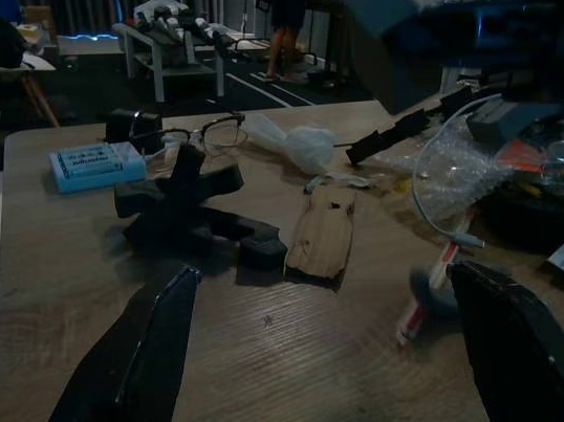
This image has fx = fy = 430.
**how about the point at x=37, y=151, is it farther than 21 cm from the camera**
Yes

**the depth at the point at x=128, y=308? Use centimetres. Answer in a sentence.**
The camera sees the point at x=128, y=308 at a depth of 8.3 cm.

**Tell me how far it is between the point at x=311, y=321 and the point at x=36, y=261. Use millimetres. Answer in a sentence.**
In the real scene, the point at x=311, y=321 and the point at x=36, y=261 are separated by 196 mm, point to point.

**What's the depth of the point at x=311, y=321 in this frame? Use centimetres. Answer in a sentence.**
The camera is separated from the point at x=311, y=321 by 26.5 cm.

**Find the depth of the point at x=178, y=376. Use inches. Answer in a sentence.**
The point at x=178, y=376 has a depth from the camera of 3.5 in.

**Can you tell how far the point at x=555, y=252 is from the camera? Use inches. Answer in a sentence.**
Along the camera's viewing axis, the point at x=555, y=252 is 13.3 in out.

